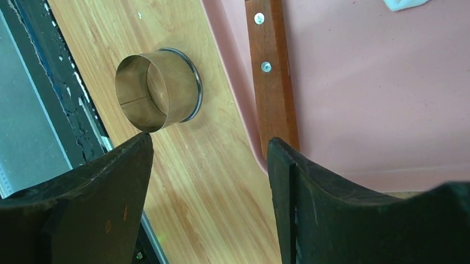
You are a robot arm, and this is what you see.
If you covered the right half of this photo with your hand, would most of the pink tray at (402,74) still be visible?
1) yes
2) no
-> 2
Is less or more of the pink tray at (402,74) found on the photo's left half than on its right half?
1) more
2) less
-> 2
